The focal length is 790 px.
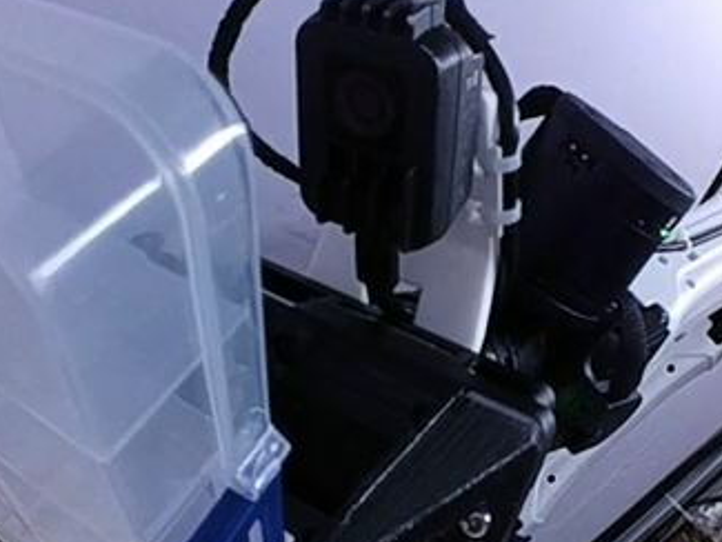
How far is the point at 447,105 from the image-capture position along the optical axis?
0.15 meters

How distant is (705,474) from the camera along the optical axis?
74.6 cm

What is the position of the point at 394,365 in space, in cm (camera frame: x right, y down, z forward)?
(0.8, 2.2, 17.9)

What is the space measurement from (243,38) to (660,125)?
395mm

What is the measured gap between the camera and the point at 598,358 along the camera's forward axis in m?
0.28

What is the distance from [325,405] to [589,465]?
0.66 m

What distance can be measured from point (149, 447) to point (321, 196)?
10.9 centimetres

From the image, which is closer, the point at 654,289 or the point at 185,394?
the point at 185,394

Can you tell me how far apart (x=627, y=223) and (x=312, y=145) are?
0.12m

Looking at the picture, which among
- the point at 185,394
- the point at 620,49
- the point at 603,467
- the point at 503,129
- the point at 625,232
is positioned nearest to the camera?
the point at 185,394

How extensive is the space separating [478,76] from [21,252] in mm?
127

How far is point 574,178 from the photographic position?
0.777 feet

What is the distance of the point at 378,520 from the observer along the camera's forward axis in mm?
134

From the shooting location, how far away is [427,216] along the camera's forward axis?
0.532 ft

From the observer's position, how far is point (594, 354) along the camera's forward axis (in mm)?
278

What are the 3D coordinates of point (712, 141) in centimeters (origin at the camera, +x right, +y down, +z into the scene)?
(33.5, -12.3, 69.2)

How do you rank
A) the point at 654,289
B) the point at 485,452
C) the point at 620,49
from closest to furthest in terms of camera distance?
the point at 485,452 → the point at 654,289 → the point at 620,49

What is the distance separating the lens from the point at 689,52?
2.210ft

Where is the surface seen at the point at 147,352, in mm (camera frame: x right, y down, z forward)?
(-17, 7, 61)

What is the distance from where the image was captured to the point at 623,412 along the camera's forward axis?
29.1cm

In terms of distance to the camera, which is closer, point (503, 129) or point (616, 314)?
point (503, 129)

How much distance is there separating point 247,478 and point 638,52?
689 mm

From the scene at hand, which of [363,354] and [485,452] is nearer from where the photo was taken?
[485,452]
